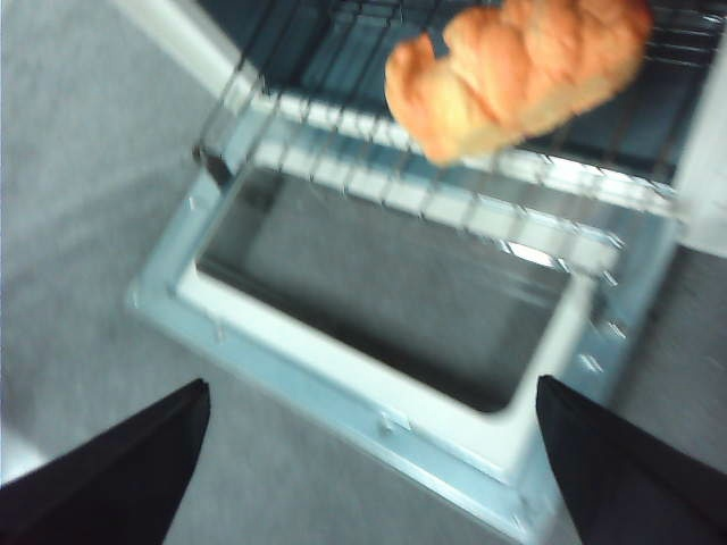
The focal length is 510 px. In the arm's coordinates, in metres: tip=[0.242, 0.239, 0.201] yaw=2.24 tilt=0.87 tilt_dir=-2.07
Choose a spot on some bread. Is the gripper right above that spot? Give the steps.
Bread: pixel (517, 68)
Spot straight below the gripper: (493, 443)
Offset right in the image ≈ 0.039 m
Offset up in the image ≈ 0.128 m
Image right, in the arm's axes = (cos(yaw), sin(yaw)) = (cos(2.24), sin(2.24)) = (-0.620, 0.784)
Image up, in the arm's axes = (-sin(yaw), cos(yaw)) = (-0.784, -0.620)
Move = offset right × image right + offset up × image up = 0.039 × (-0.620, 0.784) + 0.128 × (-0.784, -0.620) = (-0.125, -0.049) m
New position = tip + move = (0.242, 0.239) + (-0.125, -0.049) = (0.117, 0.190) m
Length of the move = √((-0.125)² + (-0.049)²) = 0.134 m
Lined up (within 0.02 m)? 0.134 ≥ 0.02, so no
